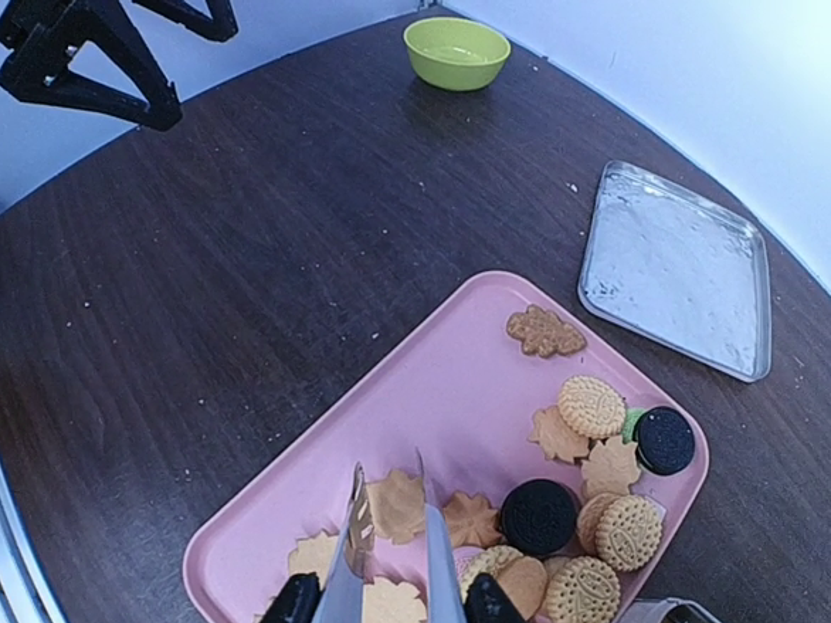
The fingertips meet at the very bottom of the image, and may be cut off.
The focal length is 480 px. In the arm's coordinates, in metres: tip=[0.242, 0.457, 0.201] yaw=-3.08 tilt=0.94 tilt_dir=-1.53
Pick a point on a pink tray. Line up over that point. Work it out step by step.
Pink tray: at (392, 383)
Spot straight below the gripper: (385, 592)
Gap right in the image ≈ 0.005 m
Gap up in the image ≈ 0.131 m
Image right, in the arm's axes = (cos(yaw), sin(yaw)) = (cos(-3.08), sin(-3.08)) = (-0.998, -0.062)
Image up, in the arm's axes = (-sin(yaw), cos(yaw)) = (0.062, -0.998)
Move = gap right · image right + gap up · image up = 0.005 · (-0.998, -0.062) + 0.131 · (0.062, -0.998) = (0.003, -0.131) m
Goal = tip + move = (0.242, 0.457) + (0.003, -0.131) = (0.245, 0.326) m
Distance to move = √(0.003² + (-0.131)²) = 0.131 m
Already lined up (within 0.02 m)? 0.131 ≥ 0.02, so no
